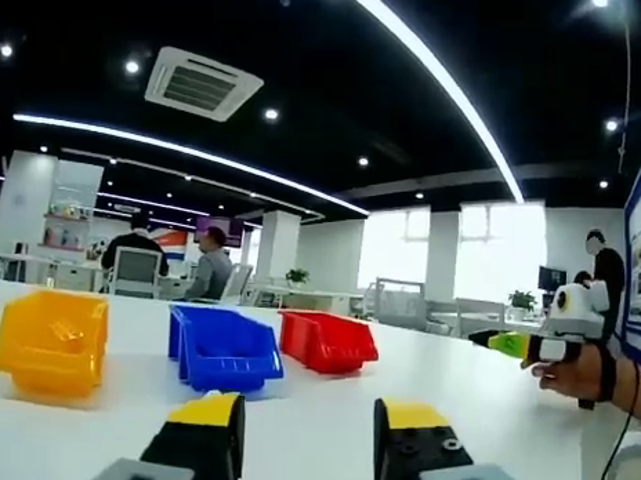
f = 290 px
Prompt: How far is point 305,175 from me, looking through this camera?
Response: 499.5 cm

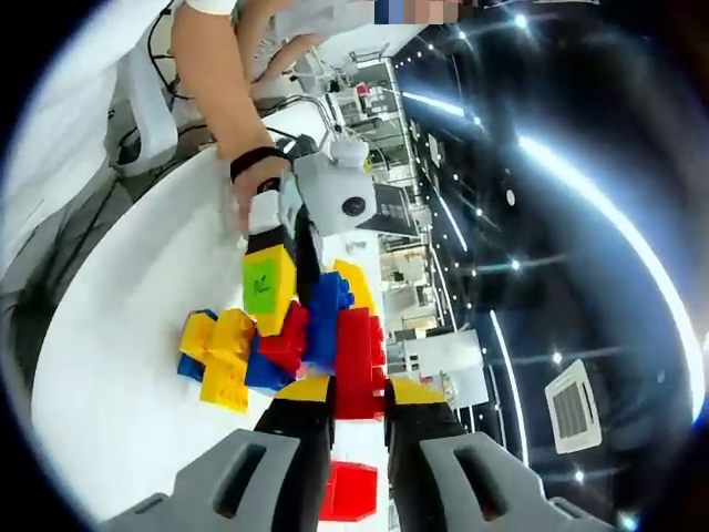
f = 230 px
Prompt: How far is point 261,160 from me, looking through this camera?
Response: 20.6 cm

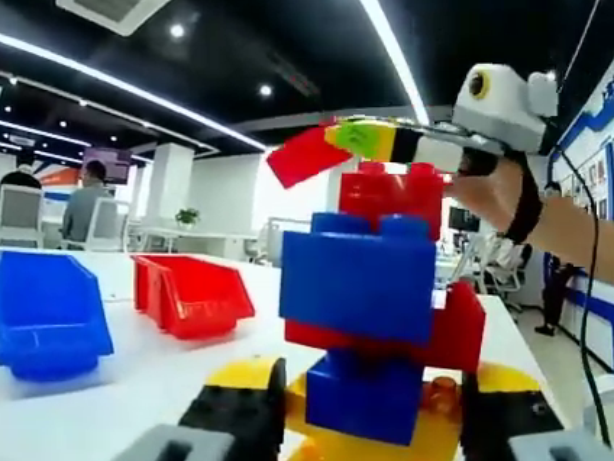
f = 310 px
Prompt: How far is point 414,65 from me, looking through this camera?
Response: 292.6 cm

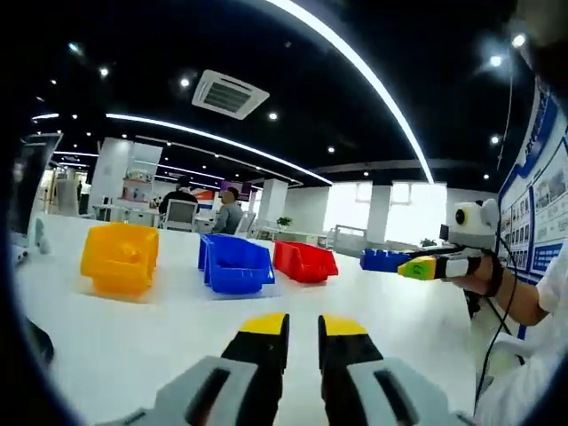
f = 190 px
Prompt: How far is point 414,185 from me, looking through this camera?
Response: 418.7 cm

